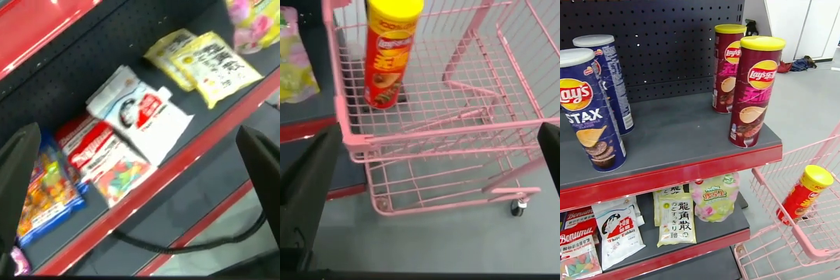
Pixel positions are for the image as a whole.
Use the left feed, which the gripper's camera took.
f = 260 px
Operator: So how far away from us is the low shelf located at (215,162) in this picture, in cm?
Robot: 94.6 cm
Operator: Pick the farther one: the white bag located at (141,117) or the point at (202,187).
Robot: the point at (202,187)
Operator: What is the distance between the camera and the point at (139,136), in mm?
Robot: 564 mm
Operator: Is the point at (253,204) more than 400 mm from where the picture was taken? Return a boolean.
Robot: true
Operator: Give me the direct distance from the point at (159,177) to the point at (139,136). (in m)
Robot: 0.097 m
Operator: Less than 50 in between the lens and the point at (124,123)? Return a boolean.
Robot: true
